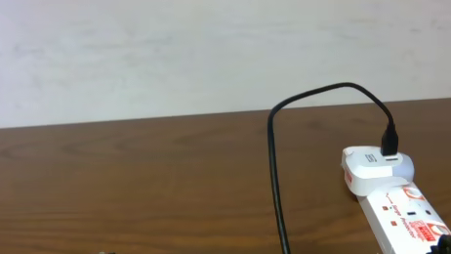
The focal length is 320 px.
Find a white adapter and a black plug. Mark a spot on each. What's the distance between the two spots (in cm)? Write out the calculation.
White adapter: at (407, 225), depth ≈ 30.1 cm
Black plug: at (389, 136), depth ≈ 33.7 cm
Offset across the image ≈ 8.7 cm
Depth offset = 33.7 - 30.1 = 3.6 cm
Straight-line distance = sqrt(offset across the image^2 + depth offset^2) = sqrt(8.7^2 + 3.6^2) = 9.4 cm
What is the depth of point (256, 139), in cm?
52.5
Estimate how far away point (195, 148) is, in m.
0.510
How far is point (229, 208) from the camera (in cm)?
37.7
